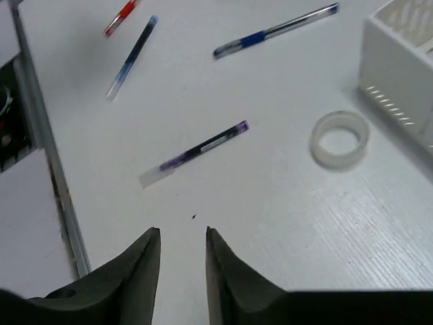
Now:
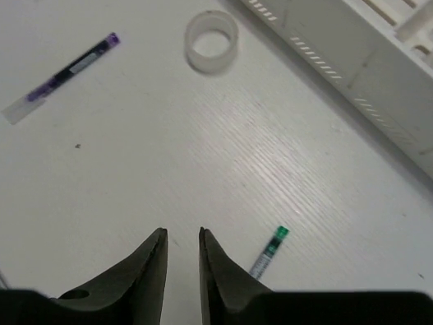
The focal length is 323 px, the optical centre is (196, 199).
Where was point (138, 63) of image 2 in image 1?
[262, 150]
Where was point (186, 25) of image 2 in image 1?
[315, 120]
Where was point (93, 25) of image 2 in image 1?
[228, 112]
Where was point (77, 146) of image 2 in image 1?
[194, 216]
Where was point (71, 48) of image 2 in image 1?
[205, 129]
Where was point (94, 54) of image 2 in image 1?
[224, 137]
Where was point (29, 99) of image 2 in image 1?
[161, 168]
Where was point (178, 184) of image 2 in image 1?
[283, 273]
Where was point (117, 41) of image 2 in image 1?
[246, 128]
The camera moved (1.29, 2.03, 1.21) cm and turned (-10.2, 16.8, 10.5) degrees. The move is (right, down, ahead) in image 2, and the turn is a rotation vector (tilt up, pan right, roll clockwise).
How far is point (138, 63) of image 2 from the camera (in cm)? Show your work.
Match in image 1: (262, 150)
Lens distortion: small
With the camera's turn undone = (262, 150) rotated by (10.2, -16.8, -10.5) degrees = (152, 87)
Shift in y = 87 - 63 = 24 px
Pixels from centre = 87 - 199 = -112 px
Depth = (focal length * move down - pixels from centre * move ahead) / shift = (323 * 2.03 - (-112) * 1.21) / 24 = (655.69 - (-135.52)) / 24 = 791.21 / 24 = 33.0 cm
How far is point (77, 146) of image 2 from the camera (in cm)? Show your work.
Match in image 1: (194, 216)
Lens distortion: small
With the camera's turn undone = (194, 216) rotated by (10.2, -16.8, -10.5) degrees = (94, 167)
Shift in y = 167 - 146 = 21 px
Pixels from centre = 167 - 199 = -32 px
Depth = (focal length * move down - pixels from centre * move ahead) / shift = (323 * 2.03 - (-32) * 1.21) / 21 = (655.69 - (-38.72)) / 21 = 694.41 / 21 = 33.1 cm
